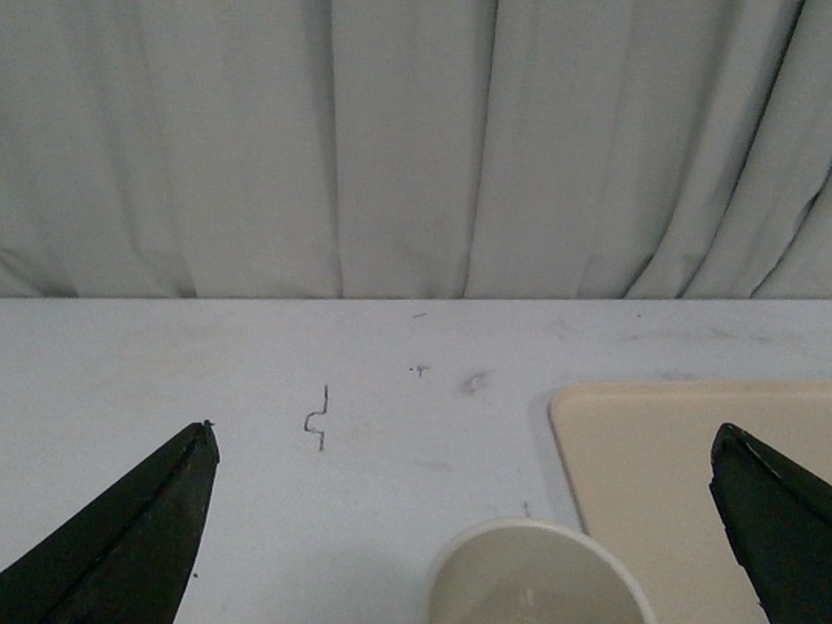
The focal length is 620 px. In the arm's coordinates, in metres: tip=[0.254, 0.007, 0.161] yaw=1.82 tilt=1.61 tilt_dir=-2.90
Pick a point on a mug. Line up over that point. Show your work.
Mug: pixel (539, 587)
Going straight down, the gripper lands: below the picture
Offset right in the picture ≈ 0.068 m
Offset up in the picture ≈ 0.120 m
Picture right, in the arm's axes = (cos(yaw), sin(yaw)) = (cos(1.82), sin(1.82)) = (-0.247, 0.969)
Picture up, in the arm's axes = (-sin(yaw), cos(yaw)) = (-0.969, -0.247)
Move = offset right * picture right + offset up * picture up = 0.068 * (-0.247, 0.969) + 0.120 * (-0.969, -0.247) = (-0.133, 0.036) m
New position = tip + move = (0.254, 0.007) + (-0.133, 0.036) = (0.121, 0.043) m
Length of the move = sqrt((-0.133)^2 + 0.036^2) = 0.138 m
Lined up to begin with (within 0.02 m)? 0.138 >= 0.02, so no
